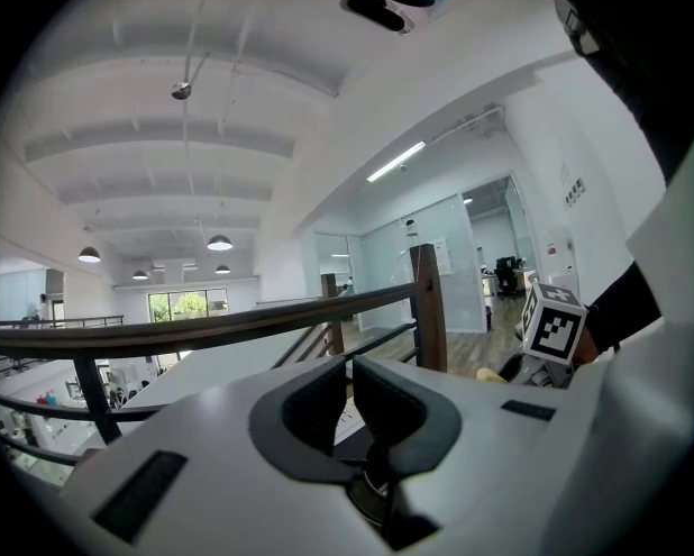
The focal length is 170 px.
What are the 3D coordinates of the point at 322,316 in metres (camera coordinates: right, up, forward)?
(-0.083, -0.132, 0.572)

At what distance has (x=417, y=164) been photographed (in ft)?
9.23

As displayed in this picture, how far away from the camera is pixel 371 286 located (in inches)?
160.95

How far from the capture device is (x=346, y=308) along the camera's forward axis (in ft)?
2.08

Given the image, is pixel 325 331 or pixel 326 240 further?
pixel 326 240

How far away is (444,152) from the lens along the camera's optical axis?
2.38 metres

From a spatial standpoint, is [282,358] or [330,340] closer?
[282,358]

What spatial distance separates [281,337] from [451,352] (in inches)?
86.71

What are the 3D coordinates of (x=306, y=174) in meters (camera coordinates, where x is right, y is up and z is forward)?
(-0.628, 1.577, 2.305)

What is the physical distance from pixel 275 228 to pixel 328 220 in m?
1.18

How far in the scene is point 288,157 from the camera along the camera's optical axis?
104.56 inches

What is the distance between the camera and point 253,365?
1585 mm

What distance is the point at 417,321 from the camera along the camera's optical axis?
0.93 meters

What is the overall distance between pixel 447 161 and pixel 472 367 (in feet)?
10.59

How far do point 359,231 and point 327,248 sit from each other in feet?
3.21

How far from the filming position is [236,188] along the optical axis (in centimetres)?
322.4

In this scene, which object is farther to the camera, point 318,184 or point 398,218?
point 398,218
